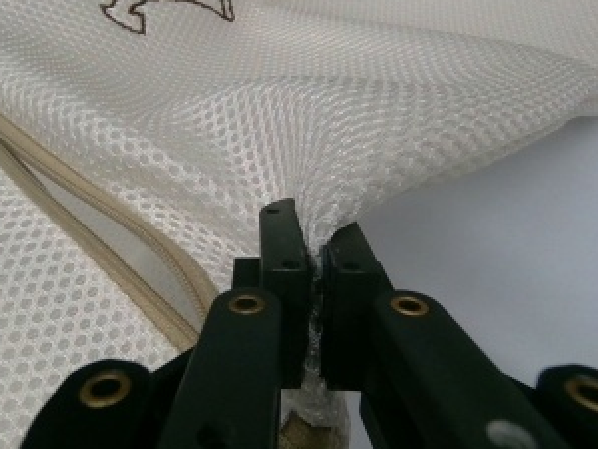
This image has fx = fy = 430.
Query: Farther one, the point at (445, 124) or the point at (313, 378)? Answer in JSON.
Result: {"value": "point at (445, 124)"}
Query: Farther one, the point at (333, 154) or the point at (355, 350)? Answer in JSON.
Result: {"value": "point at (333, 154)"}
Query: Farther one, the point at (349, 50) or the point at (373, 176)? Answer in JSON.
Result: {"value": "point at (349, 50)"}
